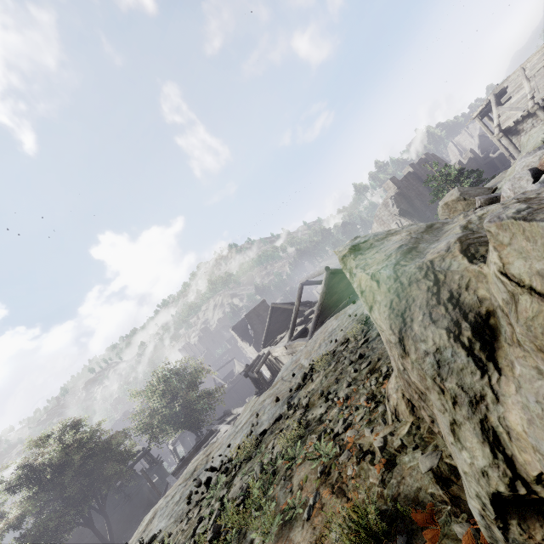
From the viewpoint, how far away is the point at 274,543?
6.97ft

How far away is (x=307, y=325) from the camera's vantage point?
22219 mm

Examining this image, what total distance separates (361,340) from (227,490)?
2705mm

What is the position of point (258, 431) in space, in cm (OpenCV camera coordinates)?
(-24, 289, 494)

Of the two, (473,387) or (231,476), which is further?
(231,476)

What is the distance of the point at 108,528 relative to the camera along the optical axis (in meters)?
23.9

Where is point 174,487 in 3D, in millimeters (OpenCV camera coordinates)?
(-1941, 4298, 5426)

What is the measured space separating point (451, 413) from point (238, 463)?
389 centimetres

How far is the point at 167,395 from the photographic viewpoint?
2925 cm

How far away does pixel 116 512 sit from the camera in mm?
30000

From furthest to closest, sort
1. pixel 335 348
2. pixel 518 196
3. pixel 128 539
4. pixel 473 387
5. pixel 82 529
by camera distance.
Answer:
pixel 82 529, pixel 128 539, pixel 335 348, pixel 518 196, pixel 473 387

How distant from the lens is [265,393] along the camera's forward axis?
622cm

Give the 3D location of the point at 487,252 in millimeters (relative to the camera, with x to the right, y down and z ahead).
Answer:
(947, -84, 1195)

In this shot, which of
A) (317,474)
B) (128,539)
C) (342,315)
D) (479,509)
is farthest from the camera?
(128,539)

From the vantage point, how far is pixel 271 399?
5.77m

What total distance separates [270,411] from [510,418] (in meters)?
4.92

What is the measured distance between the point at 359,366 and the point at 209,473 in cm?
361

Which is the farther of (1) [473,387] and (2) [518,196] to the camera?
(2) [518,196]

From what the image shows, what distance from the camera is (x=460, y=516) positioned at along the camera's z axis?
1.38 m

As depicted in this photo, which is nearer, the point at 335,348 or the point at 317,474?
the point at 317,474

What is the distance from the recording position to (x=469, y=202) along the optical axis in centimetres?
645

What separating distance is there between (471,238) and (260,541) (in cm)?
267

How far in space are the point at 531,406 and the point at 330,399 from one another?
9.41 ft
